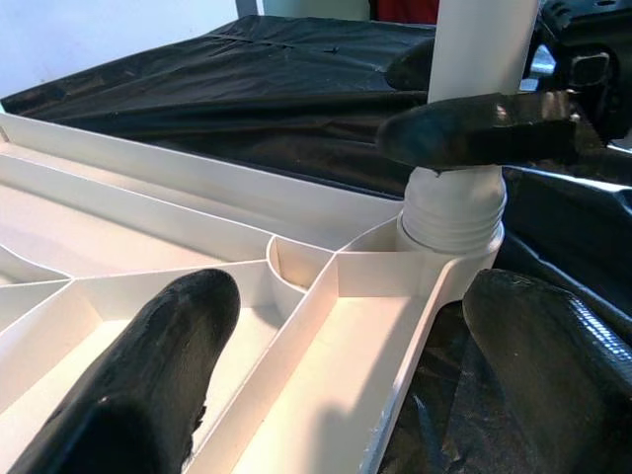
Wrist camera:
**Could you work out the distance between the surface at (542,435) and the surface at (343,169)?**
26.9 centimeters.

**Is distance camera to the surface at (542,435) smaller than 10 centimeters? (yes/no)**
Yes.

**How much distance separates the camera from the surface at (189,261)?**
24.0 centimeters.

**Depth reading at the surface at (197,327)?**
7.9 centimeters.

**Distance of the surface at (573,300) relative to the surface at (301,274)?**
14.6 centimeters.

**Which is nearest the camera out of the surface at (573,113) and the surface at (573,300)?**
The surface at (573,300).

